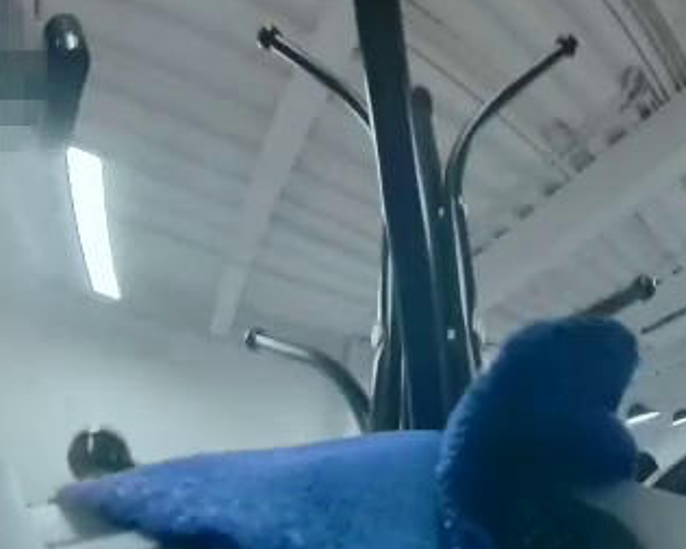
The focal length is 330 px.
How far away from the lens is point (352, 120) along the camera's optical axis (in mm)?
1679

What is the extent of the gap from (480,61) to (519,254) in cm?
125.9

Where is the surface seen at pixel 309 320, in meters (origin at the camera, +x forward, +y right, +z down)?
(3.518, -0.359, 0.472)

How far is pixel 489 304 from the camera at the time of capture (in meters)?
2.342

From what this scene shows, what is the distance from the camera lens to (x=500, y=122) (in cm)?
152.1

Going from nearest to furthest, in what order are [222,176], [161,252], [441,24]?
[441,24]
[222,176]
[161,252]

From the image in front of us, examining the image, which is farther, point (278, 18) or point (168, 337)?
point (168, 337)

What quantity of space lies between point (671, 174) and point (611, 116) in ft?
1.578

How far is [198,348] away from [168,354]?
0.280 meters

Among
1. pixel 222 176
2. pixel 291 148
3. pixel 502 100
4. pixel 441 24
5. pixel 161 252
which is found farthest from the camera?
pixel 161 252

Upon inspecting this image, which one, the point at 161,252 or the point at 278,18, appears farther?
the point at 161,252

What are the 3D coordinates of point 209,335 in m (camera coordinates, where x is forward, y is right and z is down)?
(3.197, -1.289, 0.562)

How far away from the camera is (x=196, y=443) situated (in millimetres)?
2713

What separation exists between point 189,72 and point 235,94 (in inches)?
10.46

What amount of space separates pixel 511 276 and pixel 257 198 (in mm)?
1670

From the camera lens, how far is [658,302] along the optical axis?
7.485ft

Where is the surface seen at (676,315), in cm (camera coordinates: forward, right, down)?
(221.5, 337.5, 43.4)

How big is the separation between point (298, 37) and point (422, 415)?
1.701 metres

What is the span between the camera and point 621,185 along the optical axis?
132.3 centimetres

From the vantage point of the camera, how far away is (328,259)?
8.712ft

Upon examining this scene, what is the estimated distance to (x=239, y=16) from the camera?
1321mm

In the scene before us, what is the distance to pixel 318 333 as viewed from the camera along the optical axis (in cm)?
368.4

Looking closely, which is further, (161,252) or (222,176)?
(161,252)
